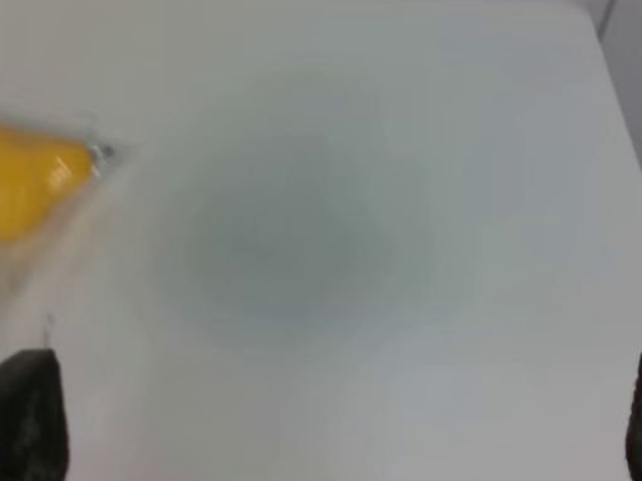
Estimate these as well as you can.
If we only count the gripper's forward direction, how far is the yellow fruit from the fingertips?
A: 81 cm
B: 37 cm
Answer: B
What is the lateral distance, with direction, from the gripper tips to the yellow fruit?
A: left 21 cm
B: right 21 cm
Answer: A
